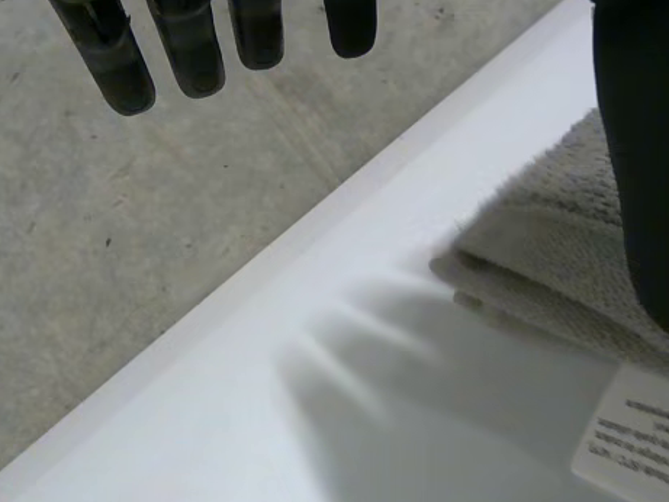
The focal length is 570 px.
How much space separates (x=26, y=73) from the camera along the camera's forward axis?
533 millimetres

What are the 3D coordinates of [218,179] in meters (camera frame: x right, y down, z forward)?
(-0.117, -0.073, 0.585)

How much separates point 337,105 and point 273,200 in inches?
4.88

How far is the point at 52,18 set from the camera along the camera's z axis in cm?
53.5

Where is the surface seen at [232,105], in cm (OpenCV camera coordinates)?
(-10.3, -14.9, 58.2)

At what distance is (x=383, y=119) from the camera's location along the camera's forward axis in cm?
62.3

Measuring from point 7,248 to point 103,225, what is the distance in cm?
8.6

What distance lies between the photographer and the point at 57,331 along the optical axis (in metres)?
0.560

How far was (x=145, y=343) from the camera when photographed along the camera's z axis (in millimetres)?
581

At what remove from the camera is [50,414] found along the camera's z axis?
22.29 inches

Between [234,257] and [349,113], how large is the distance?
0.643 feet

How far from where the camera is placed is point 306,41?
595mm

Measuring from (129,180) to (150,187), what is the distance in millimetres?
20

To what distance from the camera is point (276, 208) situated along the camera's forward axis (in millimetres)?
602
